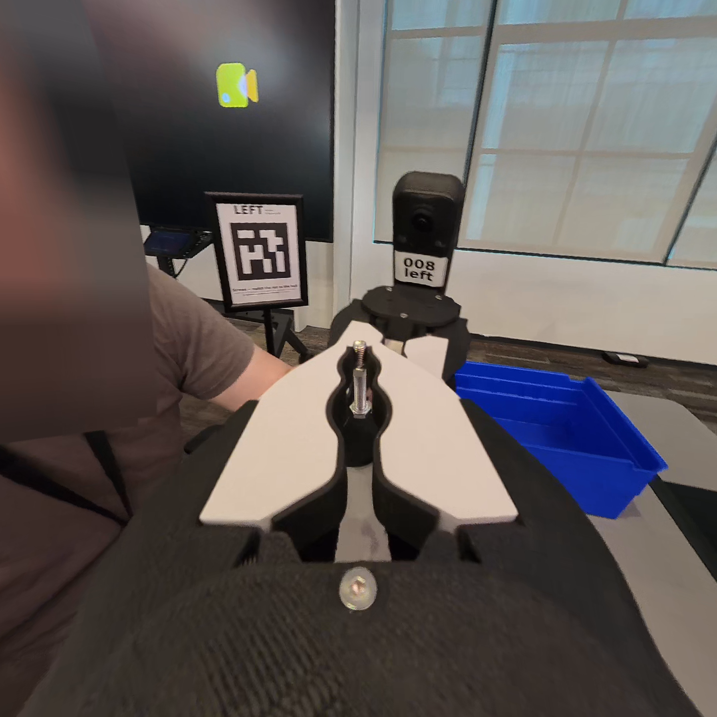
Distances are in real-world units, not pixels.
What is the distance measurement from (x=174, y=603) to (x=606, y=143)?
3.199m

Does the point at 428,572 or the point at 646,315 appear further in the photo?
the point at 646,315

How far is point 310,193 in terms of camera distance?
4.508ft

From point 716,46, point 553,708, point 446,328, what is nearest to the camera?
point 553,708

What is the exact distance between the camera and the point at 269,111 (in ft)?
4.229

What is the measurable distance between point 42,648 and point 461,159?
9.951ft

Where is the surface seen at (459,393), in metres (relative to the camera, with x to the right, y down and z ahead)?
(0.184, 0.063, 0.581)

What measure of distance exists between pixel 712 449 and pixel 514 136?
2.603m

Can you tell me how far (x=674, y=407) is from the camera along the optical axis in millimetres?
639

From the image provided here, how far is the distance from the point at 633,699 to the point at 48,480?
414mm

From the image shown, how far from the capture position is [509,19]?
2118 millimetres

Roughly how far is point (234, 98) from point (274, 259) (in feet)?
2.870

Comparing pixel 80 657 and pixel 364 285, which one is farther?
pixel 364 285

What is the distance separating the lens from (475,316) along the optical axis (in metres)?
2.860

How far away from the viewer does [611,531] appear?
0.383 meters

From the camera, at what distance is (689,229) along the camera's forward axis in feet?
7.537

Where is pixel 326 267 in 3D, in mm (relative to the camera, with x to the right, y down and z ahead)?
(-278, -785, 2801)

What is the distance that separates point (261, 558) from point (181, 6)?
6.176 feet

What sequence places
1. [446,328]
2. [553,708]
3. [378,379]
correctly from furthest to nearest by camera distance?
[446,328]
[378,379]
[553,708]

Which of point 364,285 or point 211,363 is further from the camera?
point 364,285

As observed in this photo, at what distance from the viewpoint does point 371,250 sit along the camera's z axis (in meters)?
2.855

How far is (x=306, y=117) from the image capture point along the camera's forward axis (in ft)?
4.149

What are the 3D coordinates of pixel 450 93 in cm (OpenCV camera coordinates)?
(66.6, -192.0, 234.9)
